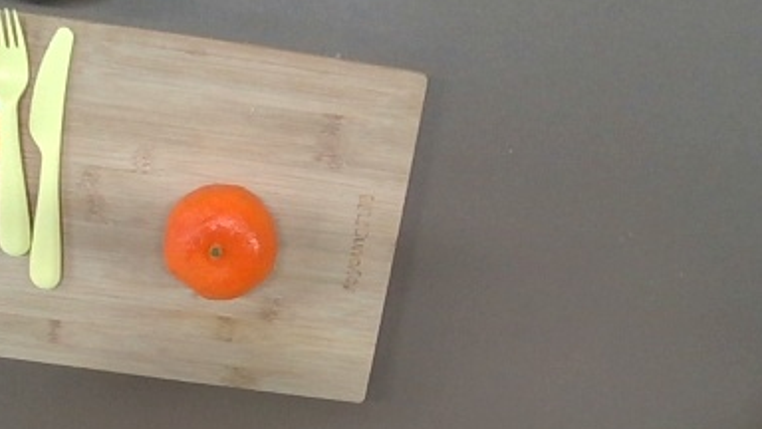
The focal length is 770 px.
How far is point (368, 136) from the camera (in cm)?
51.3
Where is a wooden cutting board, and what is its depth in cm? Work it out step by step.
Location: (173, 114)
Endpoints: (134, 372), (185, 36)
Size in the image = √((185 - 134)² + (372 - 36)²) = 340 px
Actual size ≈ 23.4 cm
Distance from the camera = focal length × actual size / size in the image = 770 × 23.4 / 340 = 53.0 cm
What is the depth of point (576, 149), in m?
0.527
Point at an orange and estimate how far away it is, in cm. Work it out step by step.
Location: (221, 233)
Endpoints: (221, 185), (221, 298)
Size in the image = 298 - 185 = 113 px
Actual size ≈ 7.2 cm
Distance from the camera = focal length × actual size / size in the image = 770 × 7.2 / 113 = 49.1 cm
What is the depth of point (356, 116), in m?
0.508
